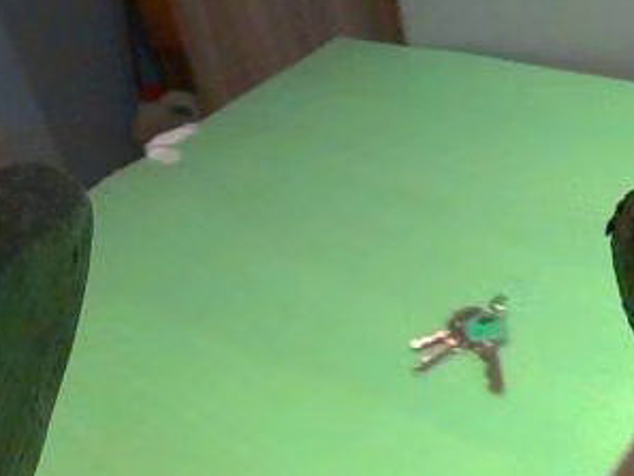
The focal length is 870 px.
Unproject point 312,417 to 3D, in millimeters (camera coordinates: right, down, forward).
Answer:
(-2, 90, 446)

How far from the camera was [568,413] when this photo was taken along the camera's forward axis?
1.359ft

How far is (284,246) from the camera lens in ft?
1.862

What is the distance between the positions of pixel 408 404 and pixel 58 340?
36.1cm

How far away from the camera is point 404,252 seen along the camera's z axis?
0.534 meters

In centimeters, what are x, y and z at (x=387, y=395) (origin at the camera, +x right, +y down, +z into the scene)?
(3.5, 7.9, 44.7)

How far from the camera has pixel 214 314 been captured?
0.529 m

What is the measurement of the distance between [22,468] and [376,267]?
1.475ft

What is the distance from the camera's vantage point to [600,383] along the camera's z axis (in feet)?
1.389

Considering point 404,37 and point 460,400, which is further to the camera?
point 404,37

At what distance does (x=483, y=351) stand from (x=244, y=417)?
128 millimetres

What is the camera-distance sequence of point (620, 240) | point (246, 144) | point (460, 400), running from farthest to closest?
point (246, 144), point (460, 400), point (620, 240)

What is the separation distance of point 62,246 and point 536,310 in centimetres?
40.6

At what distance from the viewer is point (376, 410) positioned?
441mm

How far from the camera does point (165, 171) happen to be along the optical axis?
0.713 m

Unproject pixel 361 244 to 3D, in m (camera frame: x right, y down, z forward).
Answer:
(0.028, 0.004, 0.550)

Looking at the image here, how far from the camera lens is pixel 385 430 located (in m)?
0.430

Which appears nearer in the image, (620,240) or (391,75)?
(620,240)

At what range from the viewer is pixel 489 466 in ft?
1.316

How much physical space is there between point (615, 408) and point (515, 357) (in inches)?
2.19

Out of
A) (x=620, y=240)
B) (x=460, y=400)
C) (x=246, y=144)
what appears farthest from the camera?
(x=246, y=144)

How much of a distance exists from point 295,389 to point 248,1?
2.389ft
